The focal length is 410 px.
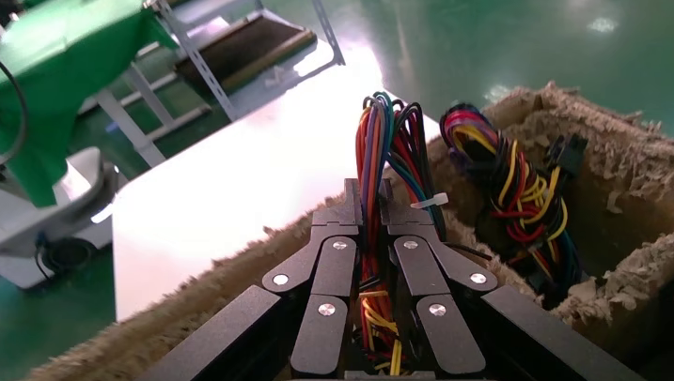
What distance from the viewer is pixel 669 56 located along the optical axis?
1574mm

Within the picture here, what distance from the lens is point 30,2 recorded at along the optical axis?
1881 mm

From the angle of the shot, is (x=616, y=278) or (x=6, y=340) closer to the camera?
(x=616, y=278)

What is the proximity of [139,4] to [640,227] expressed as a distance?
131.7 cm

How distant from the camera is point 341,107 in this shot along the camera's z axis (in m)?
0.80

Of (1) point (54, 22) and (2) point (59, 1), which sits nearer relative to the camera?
(1) point (54, 22)

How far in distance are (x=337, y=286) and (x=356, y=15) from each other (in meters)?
3.02

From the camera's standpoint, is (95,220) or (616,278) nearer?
(616,278)

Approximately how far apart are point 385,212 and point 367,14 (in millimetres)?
2923

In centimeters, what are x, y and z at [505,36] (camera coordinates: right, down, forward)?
(85.1, -78.3, 204.8)

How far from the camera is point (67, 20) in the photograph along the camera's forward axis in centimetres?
137.3

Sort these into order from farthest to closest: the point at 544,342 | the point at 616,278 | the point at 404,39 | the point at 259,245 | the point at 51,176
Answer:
the point at 404,39, the point at 51,176, the point at 259,245, the point at 616,278, the point at 544,342

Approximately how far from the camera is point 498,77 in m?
1.85

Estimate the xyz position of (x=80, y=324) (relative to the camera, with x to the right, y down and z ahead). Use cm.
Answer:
(-97.4, 50.8, 155.5)

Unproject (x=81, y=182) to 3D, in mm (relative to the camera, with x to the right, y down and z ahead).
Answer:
(-1053, -33, 1684)

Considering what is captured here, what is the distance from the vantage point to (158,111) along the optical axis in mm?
2263

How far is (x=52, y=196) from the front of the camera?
1263 millimetres

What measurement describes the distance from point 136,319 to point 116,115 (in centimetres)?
132.3

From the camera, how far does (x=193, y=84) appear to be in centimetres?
170.0

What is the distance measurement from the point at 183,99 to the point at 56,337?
5.210ft

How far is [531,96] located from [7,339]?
2113 millimetres

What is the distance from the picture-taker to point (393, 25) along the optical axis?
2.54m

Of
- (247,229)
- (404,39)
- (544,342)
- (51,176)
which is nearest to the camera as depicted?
(544,342)
